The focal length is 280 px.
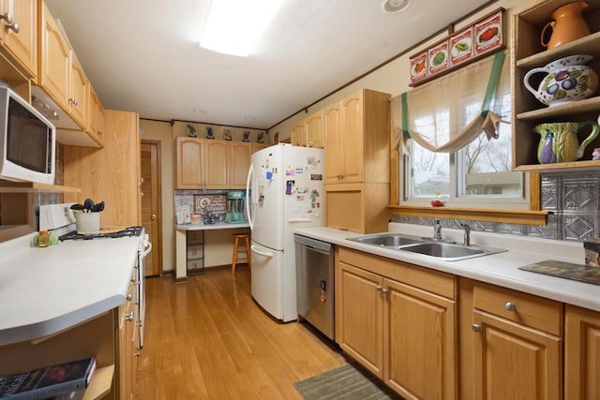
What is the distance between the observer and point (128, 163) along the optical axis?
290 cm

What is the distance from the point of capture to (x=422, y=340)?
1422 millimetres

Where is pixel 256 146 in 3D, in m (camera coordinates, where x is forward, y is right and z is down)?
(4.65, -0.72, -0.88)

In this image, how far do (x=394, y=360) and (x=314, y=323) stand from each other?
90 cm

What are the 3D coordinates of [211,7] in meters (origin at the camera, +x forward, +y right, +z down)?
(1.74, -0.55, -1.19)

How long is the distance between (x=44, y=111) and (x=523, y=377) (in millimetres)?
2647

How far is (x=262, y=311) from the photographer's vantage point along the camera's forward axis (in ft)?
9.62

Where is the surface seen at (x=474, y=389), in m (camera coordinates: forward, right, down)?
(1.20, 0.75, 0.81)

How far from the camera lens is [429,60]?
2061 millimetres

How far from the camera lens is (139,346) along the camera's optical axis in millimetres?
2143

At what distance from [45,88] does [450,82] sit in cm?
232

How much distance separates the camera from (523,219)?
1567 millimetres

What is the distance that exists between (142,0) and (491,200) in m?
2.46

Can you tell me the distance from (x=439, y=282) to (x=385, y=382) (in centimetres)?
75

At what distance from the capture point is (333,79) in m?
2.88

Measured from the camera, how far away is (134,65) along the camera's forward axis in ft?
8.23

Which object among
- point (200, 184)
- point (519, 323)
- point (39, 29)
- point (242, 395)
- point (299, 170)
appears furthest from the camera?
point (200, 184)

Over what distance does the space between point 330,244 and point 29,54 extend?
1.93m

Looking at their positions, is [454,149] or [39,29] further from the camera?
[454,149]

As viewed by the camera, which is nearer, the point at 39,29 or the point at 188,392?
the point at 39,29

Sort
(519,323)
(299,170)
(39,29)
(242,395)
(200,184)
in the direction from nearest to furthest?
1. (519,323)
2. (39,29)
3. (242,395)
4. (299,170)
5. (200,184)

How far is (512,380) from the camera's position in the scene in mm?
1074

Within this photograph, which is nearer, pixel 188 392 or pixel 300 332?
pixel 188 392
